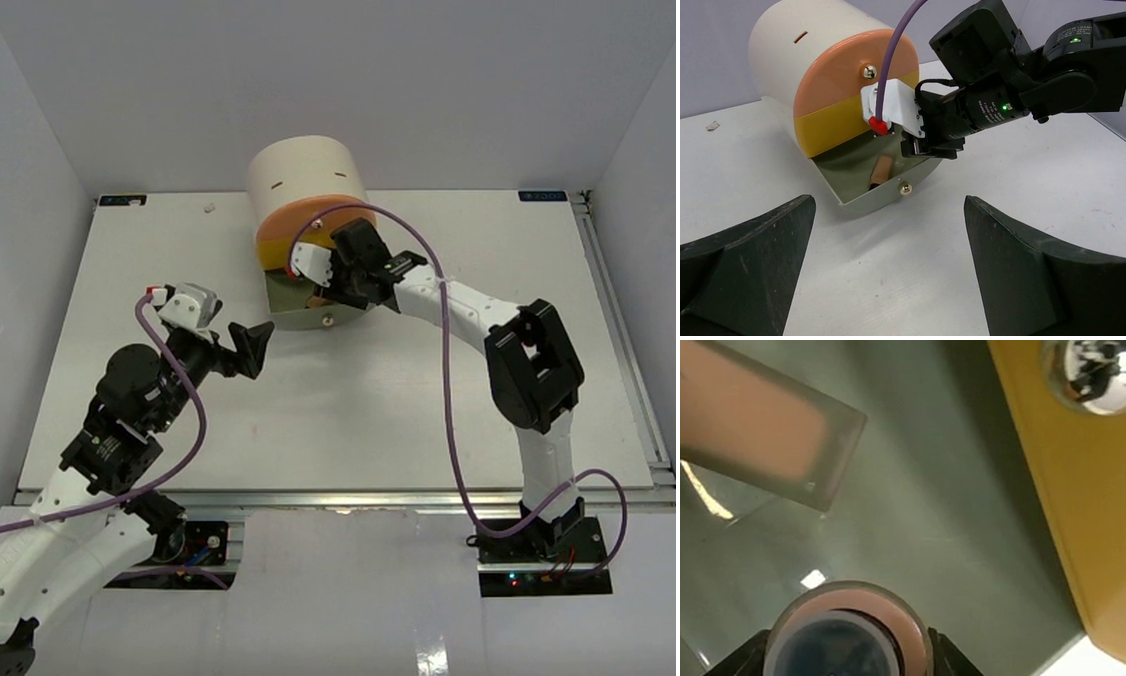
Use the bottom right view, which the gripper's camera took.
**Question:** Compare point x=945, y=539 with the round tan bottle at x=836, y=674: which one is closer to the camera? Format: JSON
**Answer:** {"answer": "round tan bottle at x=836, y=674"}

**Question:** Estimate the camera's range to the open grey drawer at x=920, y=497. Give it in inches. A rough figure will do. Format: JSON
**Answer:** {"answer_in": 8}

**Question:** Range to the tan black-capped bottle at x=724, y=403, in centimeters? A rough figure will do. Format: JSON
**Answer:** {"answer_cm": 15}

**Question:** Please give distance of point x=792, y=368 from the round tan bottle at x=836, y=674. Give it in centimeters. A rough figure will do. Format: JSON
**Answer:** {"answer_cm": 12}

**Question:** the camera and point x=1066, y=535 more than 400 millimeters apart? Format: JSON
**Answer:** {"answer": false}

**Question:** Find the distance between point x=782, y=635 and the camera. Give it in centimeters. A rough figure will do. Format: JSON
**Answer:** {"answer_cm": 11}

